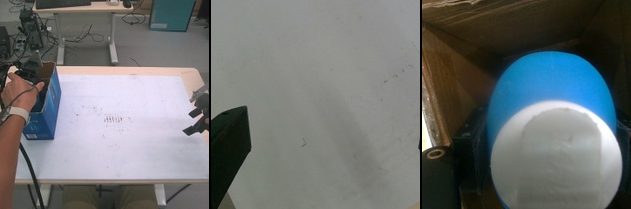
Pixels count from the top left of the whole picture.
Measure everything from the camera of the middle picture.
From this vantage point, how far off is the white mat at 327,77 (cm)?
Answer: It's 20.8 cm away.
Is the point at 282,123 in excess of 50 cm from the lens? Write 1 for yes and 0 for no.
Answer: 0
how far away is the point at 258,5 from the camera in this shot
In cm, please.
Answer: It's roughly 22.4 cm from the lens.
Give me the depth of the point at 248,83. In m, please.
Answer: It's 0.220 m away.
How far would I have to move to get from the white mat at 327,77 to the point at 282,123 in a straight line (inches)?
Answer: Somewhere around 2.7 in.
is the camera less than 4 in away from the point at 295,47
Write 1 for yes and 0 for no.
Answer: 0
